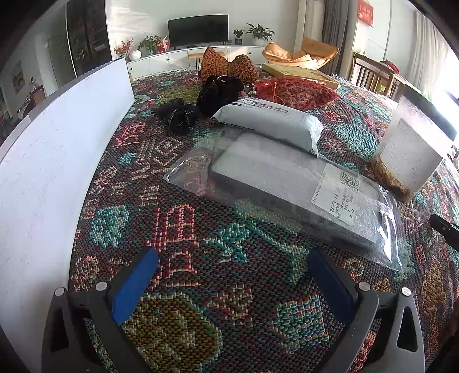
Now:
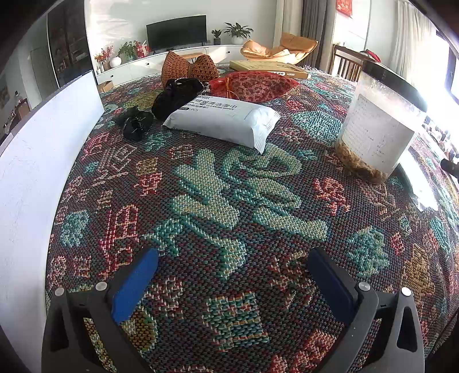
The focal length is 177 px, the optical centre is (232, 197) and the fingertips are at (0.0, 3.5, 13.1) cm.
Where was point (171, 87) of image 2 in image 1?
[216, 84]
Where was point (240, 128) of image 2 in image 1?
[297, 129]
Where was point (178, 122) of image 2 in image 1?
[231, 118]
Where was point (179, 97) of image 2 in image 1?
[227, 95]
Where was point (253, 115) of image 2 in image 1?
[307, 120]
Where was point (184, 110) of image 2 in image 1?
[237, 106]
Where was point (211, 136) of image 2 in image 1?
[266, 135]
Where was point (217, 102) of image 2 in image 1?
[267, 104]
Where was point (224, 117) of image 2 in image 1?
[279, 117]
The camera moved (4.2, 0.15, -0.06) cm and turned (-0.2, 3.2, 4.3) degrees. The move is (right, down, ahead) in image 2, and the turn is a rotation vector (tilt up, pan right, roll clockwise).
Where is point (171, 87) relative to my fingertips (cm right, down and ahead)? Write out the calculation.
Same point in image 1: (216, 84)
Lens distortion: too large to triangulate
Depth: about 20.9 cm
Right of the camera: about -8.7 cm
Down from the camera: about -15.9 cm
From the fingertips = (right, down, depth) - fingertips = (-8.7, -15.9, 20.9) - (0.0, 3.5, 13.1) = (-8.7, -19.4, 7.8) cm
Between the fingers? no
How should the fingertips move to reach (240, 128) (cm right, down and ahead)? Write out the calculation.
Same point in image 1: (297, 129)
Lens distortion: too large to triangulate
Depth: about 16.2 cm
Right of the camera: about 0.8 cm
Down from the camera: about -6.7 cm
From the fingertips = (right, down, depth) - fingertips = (0.8, -6.7, 16.2) - (0.0, 3.5, 13.1) = (0.8, -10.2, 3.1) cm
Between the fingers? no
